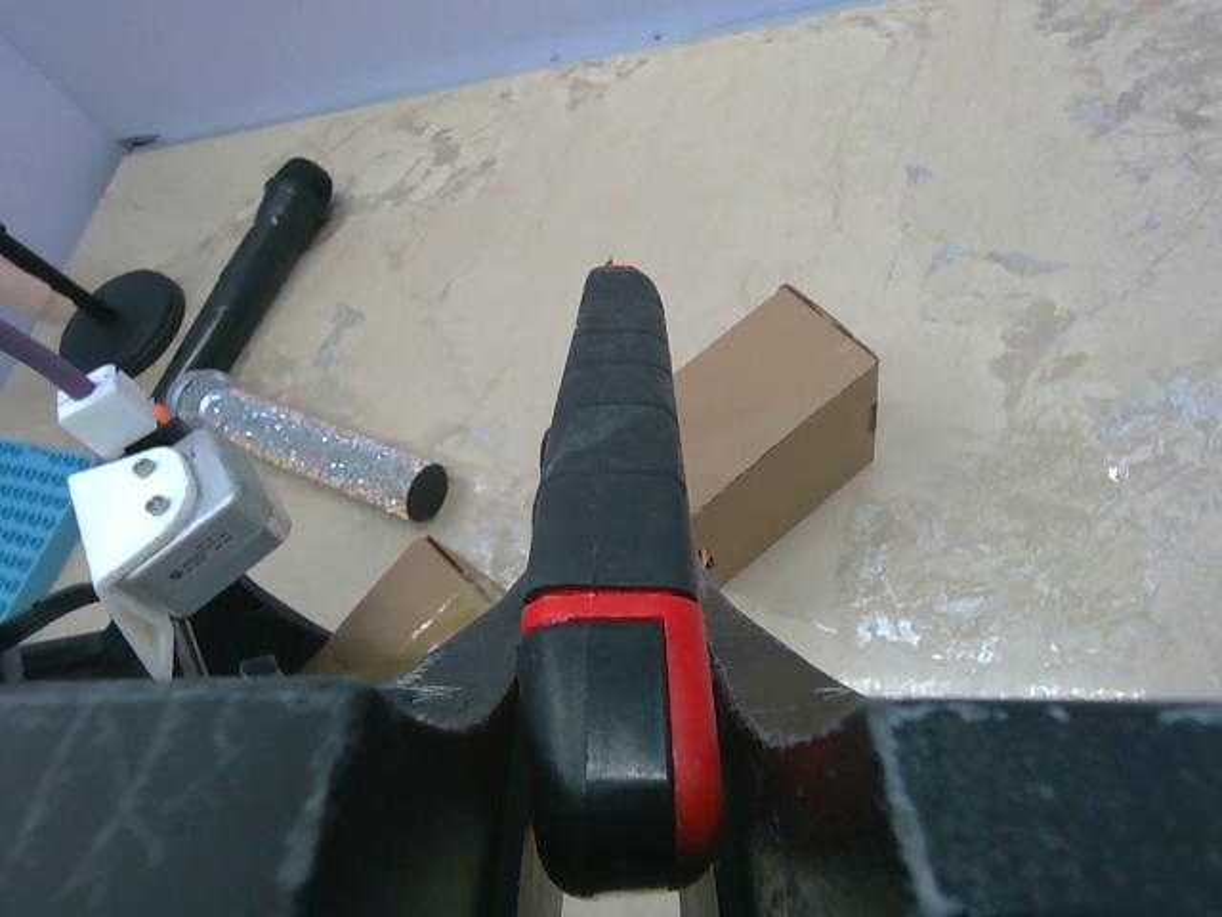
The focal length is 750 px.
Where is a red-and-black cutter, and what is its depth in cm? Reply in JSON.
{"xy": [613, 658], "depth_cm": 7.2}
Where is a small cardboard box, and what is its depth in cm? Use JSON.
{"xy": [778, 400], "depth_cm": 32.1}
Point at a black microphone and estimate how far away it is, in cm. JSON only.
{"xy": [294, 209], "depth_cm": 59.3}
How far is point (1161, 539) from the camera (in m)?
0.35
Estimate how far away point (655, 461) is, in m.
0.10
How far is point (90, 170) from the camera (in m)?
0.79
